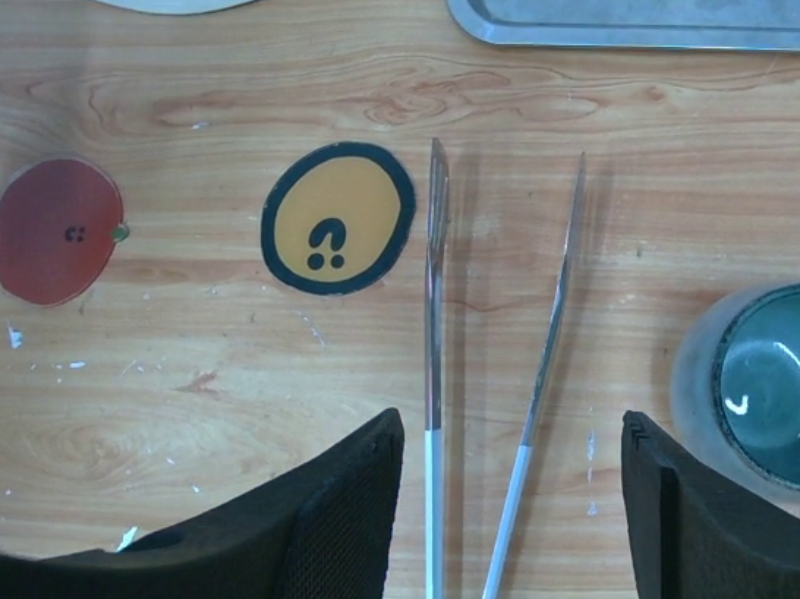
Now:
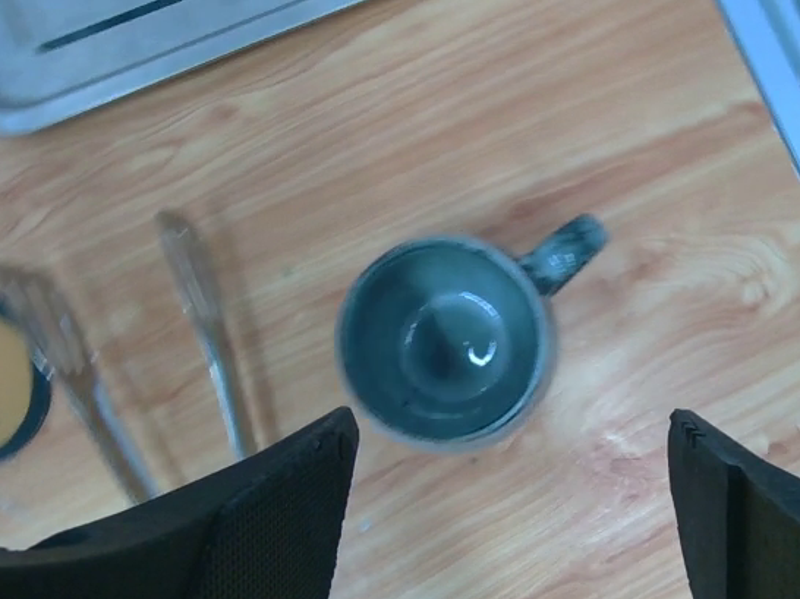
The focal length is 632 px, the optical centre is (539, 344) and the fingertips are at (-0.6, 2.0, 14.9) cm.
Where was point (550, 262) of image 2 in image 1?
out of view
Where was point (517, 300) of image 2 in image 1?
out of view
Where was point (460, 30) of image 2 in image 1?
out of view
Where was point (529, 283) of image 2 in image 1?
out of view
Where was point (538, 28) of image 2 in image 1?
out of view
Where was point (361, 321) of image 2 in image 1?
[731, 330]
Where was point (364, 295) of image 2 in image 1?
[754, 309]
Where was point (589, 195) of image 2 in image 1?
out of view
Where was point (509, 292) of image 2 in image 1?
out of view
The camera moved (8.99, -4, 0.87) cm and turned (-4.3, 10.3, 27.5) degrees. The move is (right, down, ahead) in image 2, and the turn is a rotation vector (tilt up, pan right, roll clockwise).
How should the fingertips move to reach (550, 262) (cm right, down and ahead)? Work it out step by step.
Same point in image 1: out of view, so can't triangulate
Depth ≈ 25.4 cm
Right of the camera = (x − centre x) × depth ÷ focal length = (550 − 539) × 25.4 ÷ 632 = 0.4 cm
Down from the camera = (y − centre y) × depth ÷ focal length = (262 − 344) × 25.4 ÷ 632 = -3.3 cm
Offset = (right, down, depth) − fingertips = (0.4, -3.3, 25.4) − (-0.6, 2.0, 14.9) = (1.0, -5.3, 10.5) cm
Between the fingers? no
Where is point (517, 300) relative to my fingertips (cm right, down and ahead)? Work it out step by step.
Same point in image 1: out of view, so can't triangulate
Depth ≈ 29.4 cm
Right of the camera = (x − centre x) × depth ÷ focal length = (517 − 539) × 29.4 ÷ 632 = -1.0 cm
Down from the camera = (y − centre y) × depth ÷ focal length = (300 − 344) × 29.4 ÷ 632 = -2.0 cm
Offset = (right, down, depth) − fingertips = (-1.0, -2.0, 29.4) − (-0.6, 2.0, 14.9) = (-0.4, -4.0, 14.5) cm
Between the fingers? no
